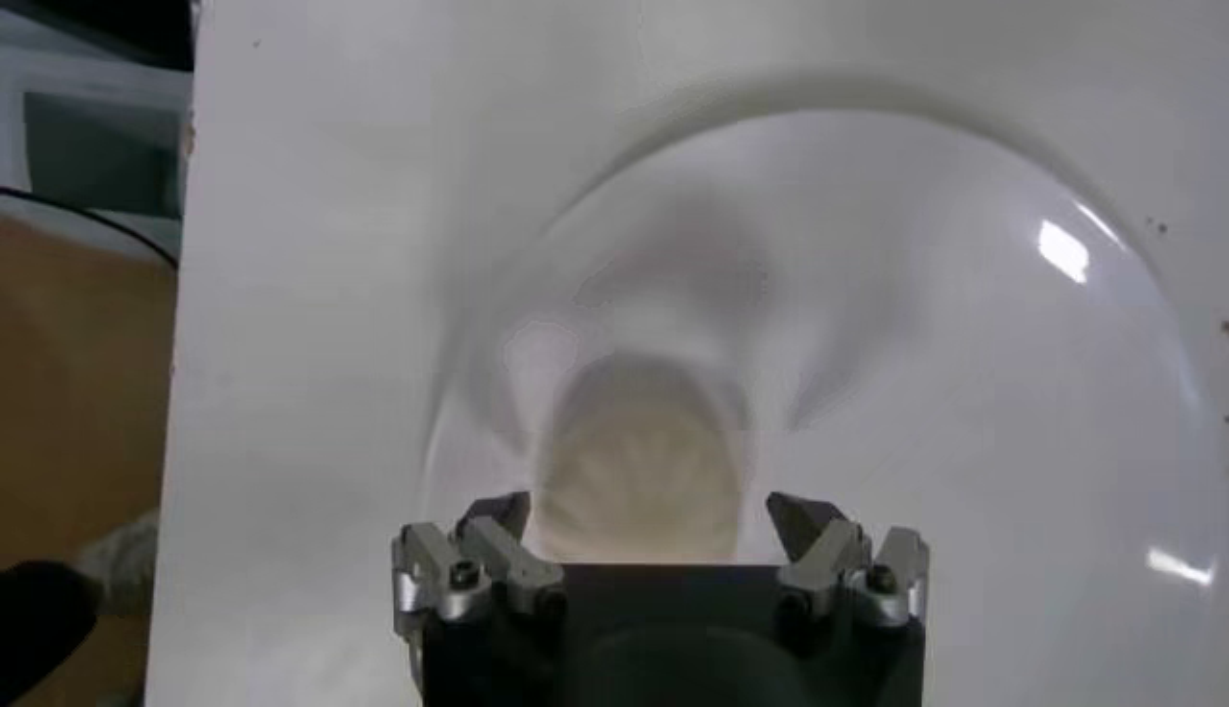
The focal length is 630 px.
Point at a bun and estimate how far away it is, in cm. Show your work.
Position in the image: (638, 462)
Endpoints: (544, 461), (740, 461)
Size in pixels = 740 - 544 = 196 px
Physical size: about 8.1 cm
Depth = focal length * physical size / size in pixels = 630 * 8.1 / 196 = 26.0 cm
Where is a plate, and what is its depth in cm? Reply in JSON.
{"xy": [1001, 344], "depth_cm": 26.0}
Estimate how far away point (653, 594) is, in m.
0.153
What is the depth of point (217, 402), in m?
0.250
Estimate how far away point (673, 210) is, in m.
0.242
